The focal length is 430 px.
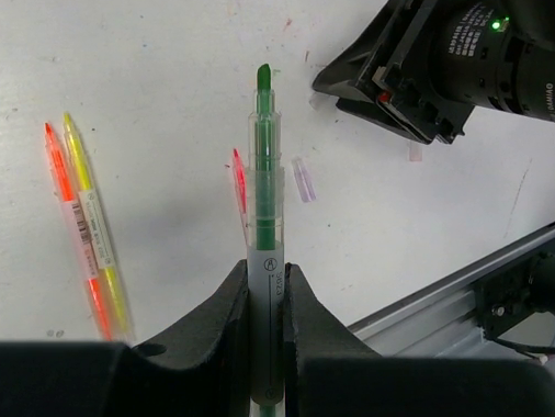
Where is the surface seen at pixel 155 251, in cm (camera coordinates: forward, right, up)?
(28.5, -8.1, -2.9)

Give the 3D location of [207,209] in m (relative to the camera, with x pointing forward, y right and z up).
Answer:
(0.300, -0.048, -0.001)

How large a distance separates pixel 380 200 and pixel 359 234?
0.037 meters

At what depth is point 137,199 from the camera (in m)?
0.277

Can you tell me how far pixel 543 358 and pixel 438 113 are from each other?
16.12 inches

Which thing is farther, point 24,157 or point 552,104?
point 24,157

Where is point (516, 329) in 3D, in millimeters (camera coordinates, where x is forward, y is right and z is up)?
(483, 277, -141)

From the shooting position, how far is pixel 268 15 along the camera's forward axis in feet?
1.028

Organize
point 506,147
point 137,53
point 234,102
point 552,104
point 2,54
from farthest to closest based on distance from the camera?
1. point 506,147
2. point 234,102
3. point 137,53
4. point 2,54
5. point 552,104

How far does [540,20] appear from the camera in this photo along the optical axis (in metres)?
0.157

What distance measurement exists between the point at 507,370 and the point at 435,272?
410mm

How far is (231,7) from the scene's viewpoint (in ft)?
0.984

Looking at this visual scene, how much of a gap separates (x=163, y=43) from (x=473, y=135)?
31.1 centimetres

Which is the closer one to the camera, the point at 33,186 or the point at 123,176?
the point at 33,186

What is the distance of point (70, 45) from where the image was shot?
0.255 meters

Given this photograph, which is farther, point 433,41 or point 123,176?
point 123,176

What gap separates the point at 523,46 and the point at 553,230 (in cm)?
38.7

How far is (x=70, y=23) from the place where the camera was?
25.4 centimetres

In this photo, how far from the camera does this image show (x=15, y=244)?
24.7cm

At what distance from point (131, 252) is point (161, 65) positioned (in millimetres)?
122

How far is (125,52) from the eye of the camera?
269mm

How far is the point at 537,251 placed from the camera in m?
0.475

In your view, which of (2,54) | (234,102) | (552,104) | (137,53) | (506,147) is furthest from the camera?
(506,147)
